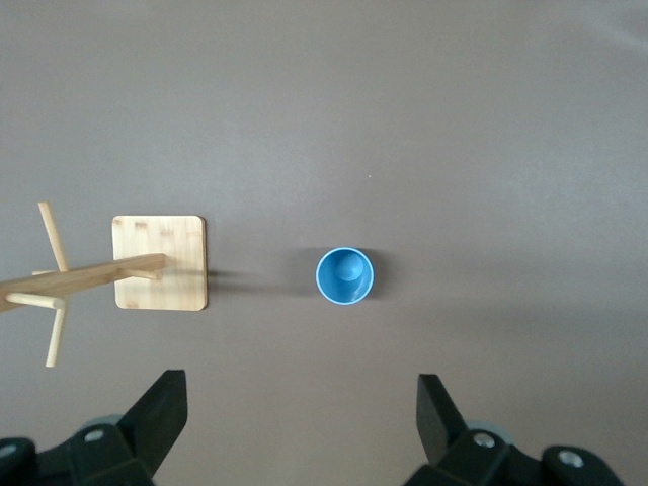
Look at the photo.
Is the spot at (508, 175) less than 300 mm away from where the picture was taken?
No

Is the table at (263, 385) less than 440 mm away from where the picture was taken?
No

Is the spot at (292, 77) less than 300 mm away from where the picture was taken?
No

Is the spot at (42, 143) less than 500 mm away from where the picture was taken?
No

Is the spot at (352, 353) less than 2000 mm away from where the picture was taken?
Yes

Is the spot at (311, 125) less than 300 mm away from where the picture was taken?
No

